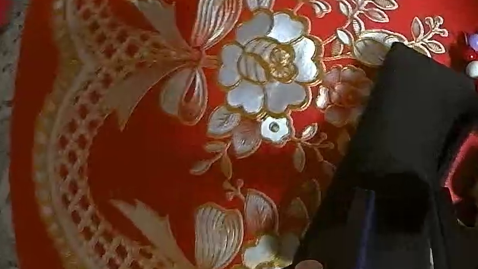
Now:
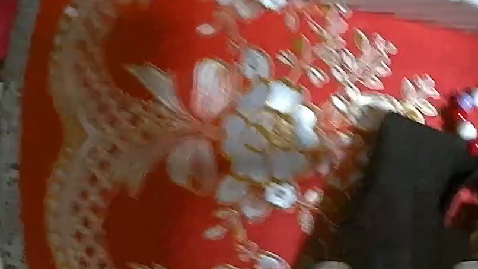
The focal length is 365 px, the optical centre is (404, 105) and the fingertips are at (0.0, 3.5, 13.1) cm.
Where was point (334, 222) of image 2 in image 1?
[330, 162]
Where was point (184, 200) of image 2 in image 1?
[173, 131]
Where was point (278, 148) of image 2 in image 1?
[275, 79]
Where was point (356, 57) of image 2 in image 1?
out of view
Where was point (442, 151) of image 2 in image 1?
[449, 89]
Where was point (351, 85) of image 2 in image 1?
[357, 18]
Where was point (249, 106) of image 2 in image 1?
[248, 36]
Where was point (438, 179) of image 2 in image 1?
[448, 121]
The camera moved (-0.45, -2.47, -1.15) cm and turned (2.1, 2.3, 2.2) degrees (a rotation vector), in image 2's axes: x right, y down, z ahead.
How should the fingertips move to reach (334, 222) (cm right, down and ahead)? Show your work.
In image 1: (330, 162)
Lens distortion: too large to triangulate
Depth ≈ 16.9 cm
Right of the camera ≈ -3.4 cm
Down from the camera ≈ 5.7 cm
Offset = (right, down, depth) - fingertips = (-3.4, 5.7, 16.9) - (0.0, 3.5, 13.1) = (-3.4, 2.2, 3.8) cm
If I closed now, would that point be between the fingertips? no
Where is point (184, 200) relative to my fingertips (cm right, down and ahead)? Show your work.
In image 1: (173, 131)
Lens distortion: too large to triangulate
Depth ≈ 15.0 cm
Right of the camera ≈ -10.7 cm
Down from the camera ≈ 4.6 cm
Offset = (right, down, depth) - fingertips = (-10.7, 4.6, 15.0) - (0.0, 3.5, 13.1) = (-10.7, 1.1, 1.9) cm
If I closed now, would that point be between the fingertips? no
